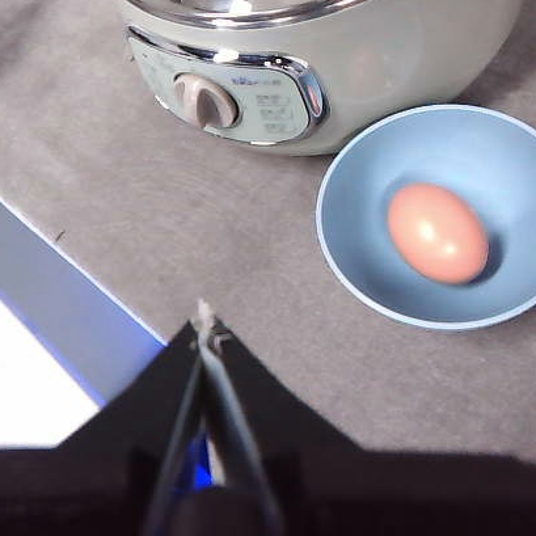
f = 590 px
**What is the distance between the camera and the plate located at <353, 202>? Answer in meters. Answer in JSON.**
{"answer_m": 0.335}

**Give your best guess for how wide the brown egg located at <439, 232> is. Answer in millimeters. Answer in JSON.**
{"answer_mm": 59}

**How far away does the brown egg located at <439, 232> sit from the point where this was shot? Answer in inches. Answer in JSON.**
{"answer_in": 12.0}

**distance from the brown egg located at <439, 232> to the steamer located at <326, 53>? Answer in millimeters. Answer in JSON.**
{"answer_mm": 108}

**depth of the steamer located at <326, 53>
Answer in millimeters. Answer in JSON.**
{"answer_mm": 285}

